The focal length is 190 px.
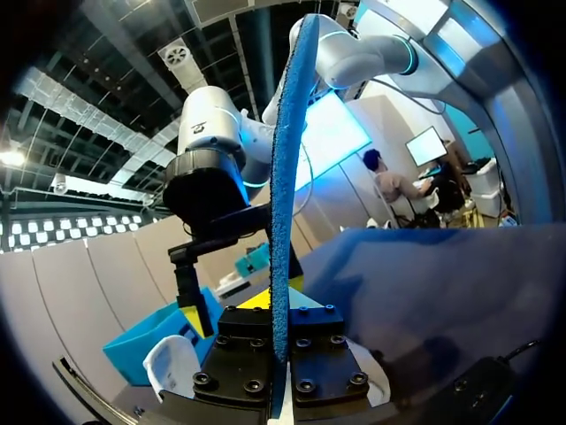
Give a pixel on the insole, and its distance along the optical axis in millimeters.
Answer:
(285,177), 60 millimeters

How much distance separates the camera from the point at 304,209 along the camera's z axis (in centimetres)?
221.5

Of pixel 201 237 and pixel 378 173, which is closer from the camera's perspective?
pixel 201 237

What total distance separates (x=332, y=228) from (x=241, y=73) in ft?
18.282

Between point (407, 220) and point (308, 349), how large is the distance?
225.3 cm

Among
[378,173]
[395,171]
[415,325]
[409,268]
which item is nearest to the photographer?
[415,325]

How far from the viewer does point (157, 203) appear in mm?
6618

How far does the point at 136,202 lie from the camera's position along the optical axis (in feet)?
20.285

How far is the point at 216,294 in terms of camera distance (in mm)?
1656

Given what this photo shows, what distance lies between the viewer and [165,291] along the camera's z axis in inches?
75.81

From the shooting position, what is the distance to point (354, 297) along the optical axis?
32.4cm

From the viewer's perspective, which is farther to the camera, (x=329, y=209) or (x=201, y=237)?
(x=329, y=209)

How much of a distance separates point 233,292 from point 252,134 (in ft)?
5.573

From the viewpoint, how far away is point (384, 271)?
1.132ft

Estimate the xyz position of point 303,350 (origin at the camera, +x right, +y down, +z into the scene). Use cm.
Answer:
(0.9, 5.3, 6.1)

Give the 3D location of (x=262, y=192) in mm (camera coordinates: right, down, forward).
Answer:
(-241, -306, 2322)

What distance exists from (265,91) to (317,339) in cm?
671.0

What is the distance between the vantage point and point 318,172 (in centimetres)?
183.3
